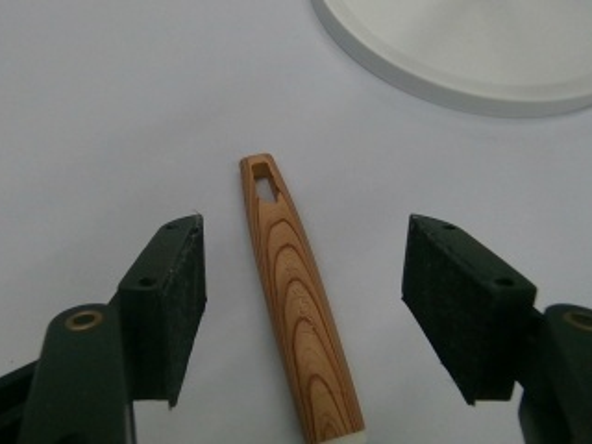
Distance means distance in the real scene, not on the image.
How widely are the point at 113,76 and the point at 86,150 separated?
0.048m

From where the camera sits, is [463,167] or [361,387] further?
[463,167]

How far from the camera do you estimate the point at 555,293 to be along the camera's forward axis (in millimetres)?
179

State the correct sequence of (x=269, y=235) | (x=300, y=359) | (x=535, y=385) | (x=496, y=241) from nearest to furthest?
(x=535, y=385)
(x=300, y=359)
(x=269, y=235)
(x=496, y=241)

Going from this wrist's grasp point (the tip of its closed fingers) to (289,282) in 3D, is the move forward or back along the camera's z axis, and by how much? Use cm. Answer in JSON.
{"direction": "forward", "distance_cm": 3.8}

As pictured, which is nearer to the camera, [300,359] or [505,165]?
[300,359]

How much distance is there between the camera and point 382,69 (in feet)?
0.727

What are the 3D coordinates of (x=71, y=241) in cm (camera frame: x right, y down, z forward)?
(-9.9, 0.9, 16.9)

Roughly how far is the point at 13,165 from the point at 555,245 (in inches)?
10.03

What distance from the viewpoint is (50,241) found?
6.61 inches

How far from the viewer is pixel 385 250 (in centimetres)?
18.0

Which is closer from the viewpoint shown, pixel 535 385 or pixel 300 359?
pixel 535 385

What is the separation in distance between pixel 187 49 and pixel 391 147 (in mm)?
125

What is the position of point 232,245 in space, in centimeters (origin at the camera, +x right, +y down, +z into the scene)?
(-2.8, 1.0, 17.5)

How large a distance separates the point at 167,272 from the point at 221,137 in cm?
13.5

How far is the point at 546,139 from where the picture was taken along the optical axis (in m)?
0.214

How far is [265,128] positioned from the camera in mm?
203

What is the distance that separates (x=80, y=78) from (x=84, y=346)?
195 millimetres

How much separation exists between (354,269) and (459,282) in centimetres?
9.4

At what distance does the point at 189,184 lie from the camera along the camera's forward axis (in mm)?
186

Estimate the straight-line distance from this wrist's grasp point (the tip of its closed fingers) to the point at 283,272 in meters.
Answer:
0.042

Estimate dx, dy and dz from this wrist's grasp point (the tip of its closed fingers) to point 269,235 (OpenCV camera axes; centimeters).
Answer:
(-1.1, -0.2, 4.7)

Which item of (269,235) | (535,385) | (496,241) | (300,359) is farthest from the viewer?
(496,241)

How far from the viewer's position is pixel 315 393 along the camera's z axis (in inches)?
5.34

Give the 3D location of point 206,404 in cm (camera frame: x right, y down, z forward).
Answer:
(-3.4, 6.8, 14.7)

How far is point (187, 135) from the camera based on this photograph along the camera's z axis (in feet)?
0.646

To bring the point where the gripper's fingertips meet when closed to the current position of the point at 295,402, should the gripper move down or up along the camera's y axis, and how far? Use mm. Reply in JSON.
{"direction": "down", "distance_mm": 56}
